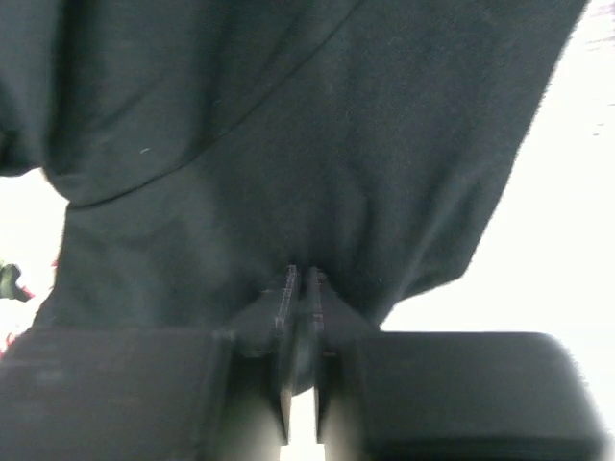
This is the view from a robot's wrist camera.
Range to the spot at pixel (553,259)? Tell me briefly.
About 15.0 centimetres.
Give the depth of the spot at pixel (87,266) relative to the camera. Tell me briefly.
Estimated at 14.0 centimetres.
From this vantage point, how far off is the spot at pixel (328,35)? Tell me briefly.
Estimated at 10.9 centimetres.
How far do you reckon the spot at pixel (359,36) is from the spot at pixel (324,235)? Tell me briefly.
Around 6.3 centimetres, point to point.
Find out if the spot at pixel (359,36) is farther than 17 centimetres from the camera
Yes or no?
No.
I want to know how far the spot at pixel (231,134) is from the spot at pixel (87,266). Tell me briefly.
About 7.5 centimetres.
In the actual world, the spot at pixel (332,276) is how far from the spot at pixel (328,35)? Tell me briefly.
roughly 7.7 centimetres
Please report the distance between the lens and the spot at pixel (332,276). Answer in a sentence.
That's 13.4 centimetres.
